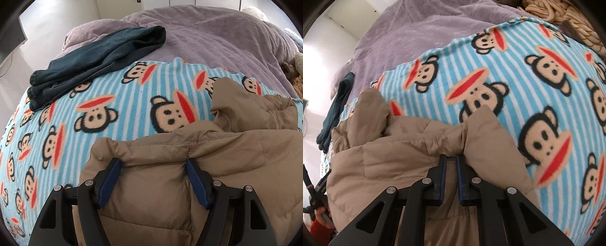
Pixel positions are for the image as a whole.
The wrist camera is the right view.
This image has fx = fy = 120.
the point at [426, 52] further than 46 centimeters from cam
no
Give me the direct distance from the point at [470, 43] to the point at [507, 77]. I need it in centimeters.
A straight line from the point at [470, 43] to the point at [507, 77] would be 10.8 centimeters long.
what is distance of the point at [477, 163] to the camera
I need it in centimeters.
Looking through the camera, the point at [477, 163] is about 9.7 centimeters away.
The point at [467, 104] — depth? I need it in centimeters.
From the viewpoint of this photo, the point at [467, 104] is 14.5 centimeters away.
